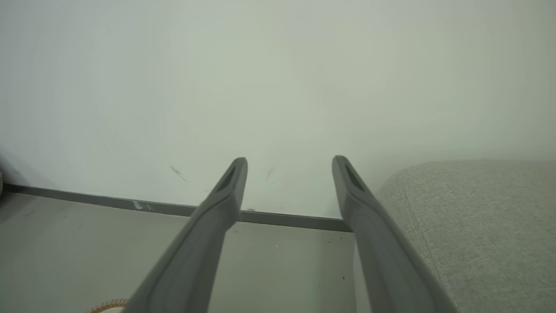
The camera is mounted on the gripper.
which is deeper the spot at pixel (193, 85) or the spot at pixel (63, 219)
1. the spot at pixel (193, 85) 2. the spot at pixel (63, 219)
2
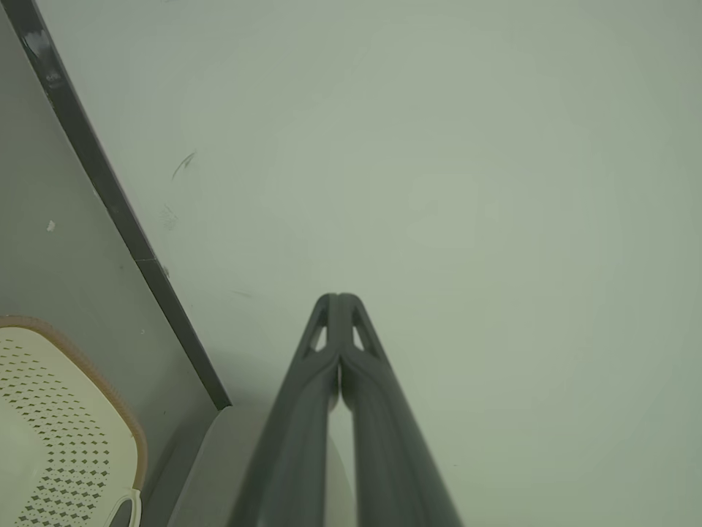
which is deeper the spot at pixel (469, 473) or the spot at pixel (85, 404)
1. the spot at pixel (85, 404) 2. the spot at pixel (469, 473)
2
